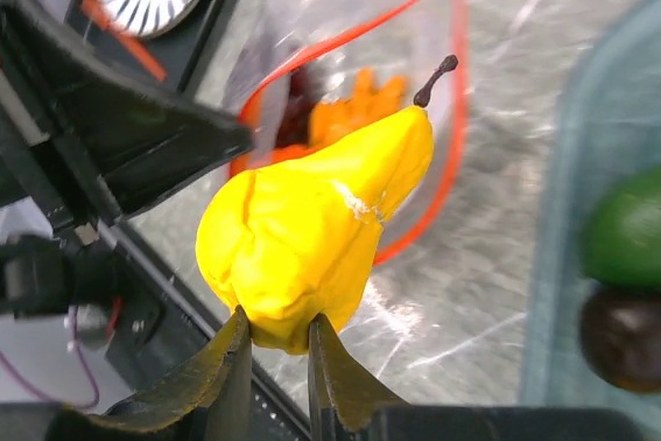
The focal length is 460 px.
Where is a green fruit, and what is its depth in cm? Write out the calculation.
Position in the image: (620, 250)
Edges: (620, 184), (620, 285)
Size in the image = 285 - 184 = 101 px
Physical size ≈ 5.9 cm
Distance from the camera = focal length * physical size / size in the image = 460 * 5.9 / 101 = 26.9 cm
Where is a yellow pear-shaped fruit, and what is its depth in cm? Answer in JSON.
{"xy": [289, 235], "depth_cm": 13.0}
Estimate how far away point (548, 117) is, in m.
0.33
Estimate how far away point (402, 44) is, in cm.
38.4
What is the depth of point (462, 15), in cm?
36.0
